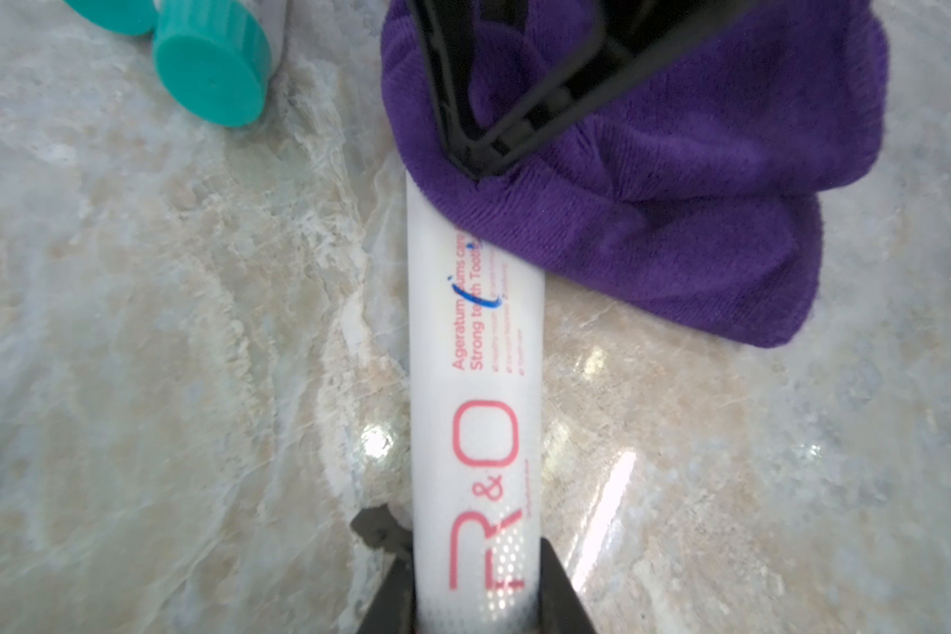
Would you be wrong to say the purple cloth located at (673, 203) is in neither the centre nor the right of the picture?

yes

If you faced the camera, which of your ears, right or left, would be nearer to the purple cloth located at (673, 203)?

left

